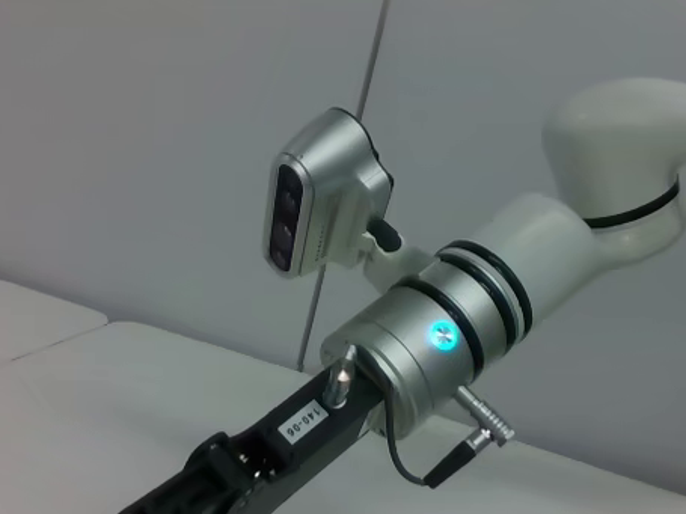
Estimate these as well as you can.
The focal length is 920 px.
The spot at (300,311) from the spot at (133,389), distance (mm)? Answer in a sentence. The spot at (300,311) and the spot at (133,389) are 210 mm apart.
Distance of the spot at (646,475) from the lens (mm)? Answer in a sentence. Seen from the camera, the spot at (646,475) lies at a depth of 822 mm.
How far is the spot at (300,311) from me, looking through this camera (mm)? Answer in a sentence. The camera sees the spot at (300,311) at a depth of 877 mm.
Distance from camera: which is greater, the spot at (260,345) or the spot at (133,389)? Answer in a sentence. Between the spot at (133,389) and the spot at (260,345), the one that lies farther from the camera is the spot at (260,345).
Is the spot at (278,452) less than 200 mm out from the lens? nope
